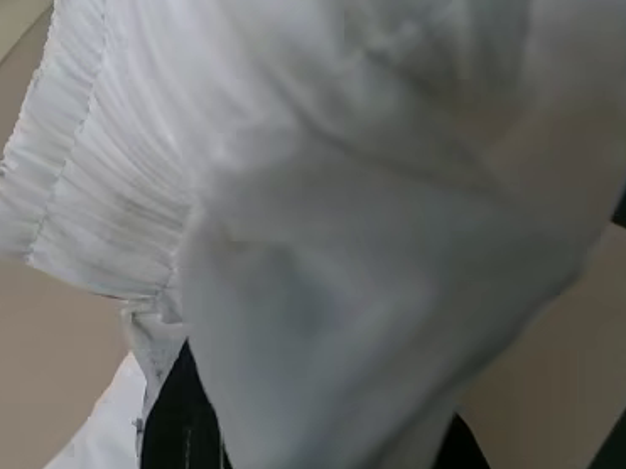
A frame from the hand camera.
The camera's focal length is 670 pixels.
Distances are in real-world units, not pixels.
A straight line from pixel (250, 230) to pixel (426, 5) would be 4 centimetres long.
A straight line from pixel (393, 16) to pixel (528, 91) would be 2 centimetres long.
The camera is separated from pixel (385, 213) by 9 centimetres.
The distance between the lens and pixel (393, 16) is 10 centimetres.
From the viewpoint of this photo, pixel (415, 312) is 8 centimetres away.
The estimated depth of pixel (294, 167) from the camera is 9 centimetres.
